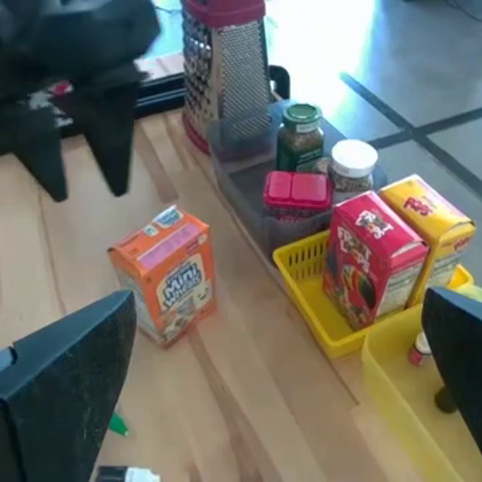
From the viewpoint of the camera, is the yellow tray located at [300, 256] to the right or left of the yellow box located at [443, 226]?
left
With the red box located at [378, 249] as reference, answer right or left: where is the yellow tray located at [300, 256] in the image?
left
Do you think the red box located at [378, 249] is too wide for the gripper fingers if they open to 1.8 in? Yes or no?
yes
